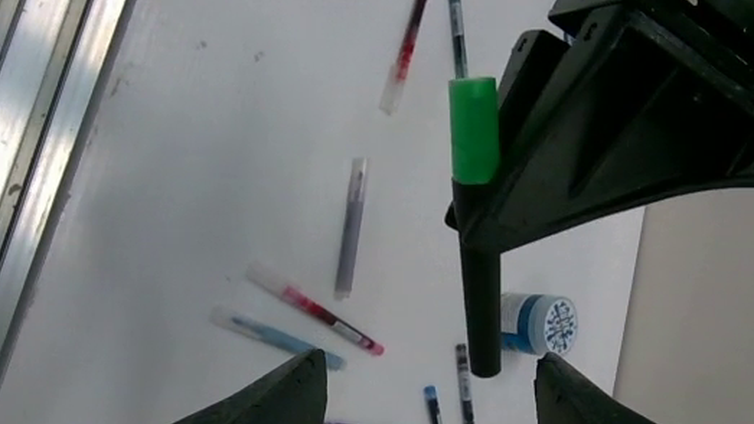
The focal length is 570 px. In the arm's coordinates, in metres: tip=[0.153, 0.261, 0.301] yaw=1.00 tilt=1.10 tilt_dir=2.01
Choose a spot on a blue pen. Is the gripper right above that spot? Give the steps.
Blue pen: pixel (225, 316)
Spot straight below the gripper: (108, 315)
Gap right in the image ≈ 0.074 m
Gap up in the image ≈ -0.005 m
Image right, in the arm's axes = (cos(yaw), sin(yaw)) = (cos(1.00), sin(1.00)) = (0.540, 0.841)
Image up, in the arm's axes = (-sin(yaw), cos(yaw)) = (-0.841, 0.540)
Move = gap right · image right + gap up · image up = 0.074 · (0.540, 0.841) + (-0.005) · (-0.841, 0.540) = (0.044, 0.060) m
Goal = tip + move = (0.153, 0.261) + (0.044, 0.060) = (0.197, 0.321) m
Length of the move = √(0.044² + 0.060²) = 0.074 m
Lined up (within 0.02 m)? 0.074 ≥ 0.02, so no
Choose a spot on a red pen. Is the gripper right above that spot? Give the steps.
Red pen: pixel (260, 276)
Spot straight below the gripper: (108, 315)
Gap right in the image ≈ 0.100 m
Gap up in the image ≈ 0.025 m
Image right, in the arm's axes = (cos(yaw), sin(yaw)) = (cos(1.00), sin(1.00)) = (0.540, 0.841)
Image up, in the arm's axes = (-sin(yaw), cos(yaw)) = (-0.841, 0.540)
Move = gap right · image right + gap up · image up = 0.100 · (0.540, 0.841) + 0.025 · (-0.841, 0.540) = (0.033, 0.098) m
Goal = tip + move = (0.153, 0.261) + (0.033, 0.098) = (0.186, 0.359) m
Length of the move = √(0.033² + 0.098²) = 0.103 m
Lined up (within 0.02 m)? 0.103 ≥ 0.02, so no
